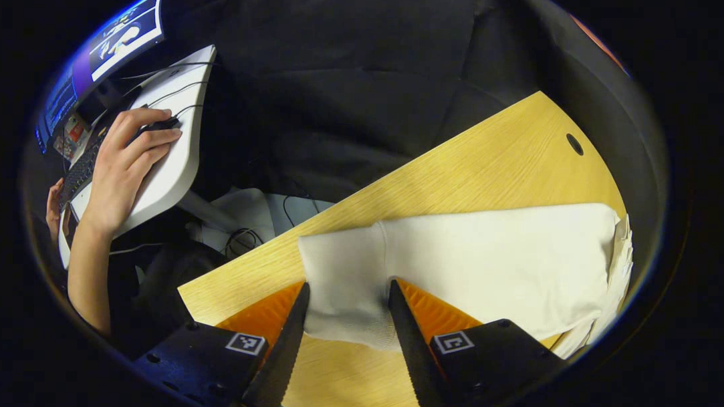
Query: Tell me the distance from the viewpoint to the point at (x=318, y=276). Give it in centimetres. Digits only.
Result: 13.5
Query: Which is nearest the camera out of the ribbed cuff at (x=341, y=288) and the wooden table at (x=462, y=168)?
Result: ribbed cuff
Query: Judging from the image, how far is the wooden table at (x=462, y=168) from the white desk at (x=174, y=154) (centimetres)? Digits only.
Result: 30.7
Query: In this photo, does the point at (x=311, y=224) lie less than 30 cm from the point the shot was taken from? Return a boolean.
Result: True
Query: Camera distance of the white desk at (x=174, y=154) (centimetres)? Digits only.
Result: 16.6
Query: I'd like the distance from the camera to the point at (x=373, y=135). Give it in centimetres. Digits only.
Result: 74.6
